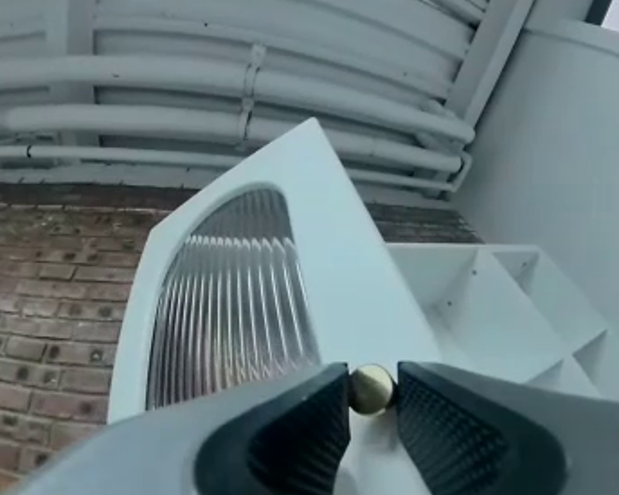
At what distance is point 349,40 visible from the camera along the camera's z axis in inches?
41.03

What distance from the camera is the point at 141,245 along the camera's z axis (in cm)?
77.9

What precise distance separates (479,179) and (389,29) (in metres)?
0.896

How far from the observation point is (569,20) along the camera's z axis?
601 mm

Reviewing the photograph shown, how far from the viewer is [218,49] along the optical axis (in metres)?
1.001

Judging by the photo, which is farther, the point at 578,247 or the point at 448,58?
the point at 448,58

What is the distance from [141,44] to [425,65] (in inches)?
52.97

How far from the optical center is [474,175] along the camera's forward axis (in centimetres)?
127.2

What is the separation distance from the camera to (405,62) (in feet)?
3.706

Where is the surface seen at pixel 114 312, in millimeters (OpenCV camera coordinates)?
(-481, 159, 610)

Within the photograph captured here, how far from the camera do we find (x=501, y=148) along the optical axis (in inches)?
43.06

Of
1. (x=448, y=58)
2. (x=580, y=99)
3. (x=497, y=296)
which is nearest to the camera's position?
(x=497, y=296)

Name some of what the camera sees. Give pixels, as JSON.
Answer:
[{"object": "small brass knob", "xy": [369, 389]}]

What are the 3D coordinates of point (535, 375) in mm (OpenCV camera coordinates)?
(364, 223, 334)

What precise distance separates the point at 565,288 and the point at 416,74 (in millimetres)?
1217

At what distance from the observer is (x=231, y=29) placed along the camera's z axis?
0.948 metres

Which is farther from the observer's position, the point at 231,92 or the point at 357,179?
the point at 357,179

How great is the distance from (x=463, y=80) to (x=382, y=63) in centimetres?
46.2
